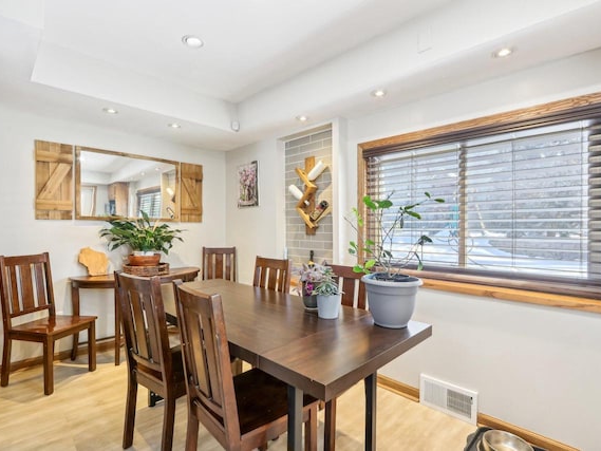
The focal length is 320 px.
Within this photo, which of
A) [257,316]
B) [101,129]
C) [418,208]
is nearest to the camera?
[257,316]

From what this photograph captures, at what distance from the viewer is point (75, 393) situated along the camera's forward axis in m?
2.43

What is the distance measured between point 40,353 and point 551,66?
4.52 m

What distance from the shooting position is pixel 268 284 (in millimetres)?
2565

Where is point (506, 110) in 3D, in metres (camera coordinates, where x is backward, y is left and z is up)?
(-2.14, -1.33, 0.75)

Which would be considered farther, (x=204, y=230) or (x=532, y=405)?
(x=204, y=230)

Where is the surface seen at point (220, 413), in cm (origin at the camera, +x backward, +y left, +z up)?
(-129, 32, -76)

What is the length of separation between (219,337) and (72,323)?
7.23 ft

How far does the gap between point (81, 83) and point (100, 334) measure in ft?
7.86

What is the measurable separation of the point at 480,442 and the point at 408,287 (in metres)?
1.09

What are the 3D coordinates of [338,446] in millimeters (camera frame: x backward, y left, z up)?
(-1921, -222, -1306)

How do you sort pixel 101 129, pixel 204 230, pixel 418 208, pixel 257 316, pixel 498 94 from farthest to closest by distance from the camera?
1. pixel 204 230
2. pixel 101 129
3. pixel 418 208
4. pixel 498 94
5. pixel 257 316

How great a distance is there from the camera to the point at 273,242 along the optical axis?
3.67 metres

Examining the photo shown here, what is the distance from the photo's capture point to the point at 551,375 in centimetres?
193

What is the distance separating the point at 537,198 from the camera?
2.07 metres

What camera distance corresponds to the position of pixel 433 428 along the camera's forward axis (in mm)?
2115

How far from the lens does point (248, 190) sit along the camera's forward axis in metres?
3.96

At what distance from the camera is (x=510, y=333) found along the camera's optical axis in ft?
6.78

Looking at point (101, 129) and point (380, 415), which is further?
point (101, 129)

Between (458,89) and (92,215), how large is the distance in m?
3.44

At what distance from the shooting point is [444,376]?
2343 millimetres

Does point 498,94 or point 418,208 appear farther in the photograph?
point 418,208

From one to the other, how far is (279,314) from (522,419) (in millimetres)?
1640
